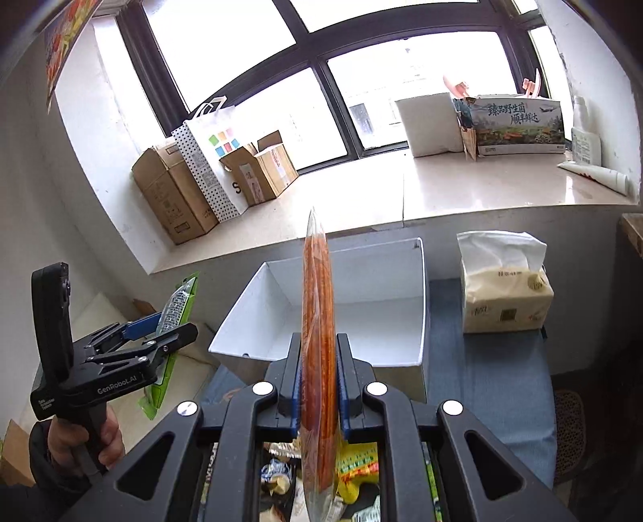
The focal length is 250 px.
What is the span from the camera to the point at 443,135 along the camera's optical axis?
52.9 centimetres

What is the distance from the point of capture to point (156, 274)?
0.774 meters

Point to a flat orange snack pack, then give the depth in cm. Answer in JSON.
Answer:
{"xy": [318, 321], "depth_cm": 9.4}

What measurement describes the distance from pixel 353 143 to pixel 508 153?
1.777 feet

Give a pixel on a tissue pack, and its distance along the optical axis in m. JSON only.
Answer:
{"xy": [506, 289], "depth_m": 0.247}

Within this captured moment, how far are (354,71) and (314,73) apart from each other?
14.3 centimetres

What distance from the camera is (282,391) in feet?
0.248

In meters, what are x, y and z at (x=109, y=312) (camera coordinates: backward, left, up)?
(-0.950, 1.086, -0.180)

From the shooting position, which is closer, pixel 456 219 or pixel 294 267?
pixel 456 219

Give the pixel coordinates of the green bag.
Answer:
[177, 305]

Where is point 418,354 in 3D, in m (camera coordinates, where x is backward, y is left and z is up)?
(-0.319, -0.144, -0.109)

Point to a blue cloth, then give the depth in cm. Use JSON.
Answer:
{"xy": [490, 386], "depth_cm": 23.5}

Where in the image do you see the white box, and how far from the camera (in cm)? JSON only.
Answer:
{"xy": [362, 289], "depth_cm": 42.7}

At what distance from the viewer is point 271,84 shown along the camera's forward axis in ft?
2.350

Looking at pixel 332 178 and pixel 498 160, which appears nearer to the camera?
pixel 498 160

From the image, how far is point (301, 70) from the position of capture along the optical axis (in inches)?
26.15

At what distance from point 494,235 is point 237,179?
2.560 feet

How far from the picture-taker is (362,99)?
2.293ft

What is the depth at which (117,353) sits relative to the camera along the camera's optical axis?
14.1 centimetres

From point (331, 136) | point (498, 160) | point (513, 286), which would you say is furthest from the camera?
point (331, 136)

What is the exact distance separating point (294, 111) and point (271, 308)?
775 millimetres

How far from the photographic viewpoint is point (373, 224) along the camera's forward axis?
397 mm
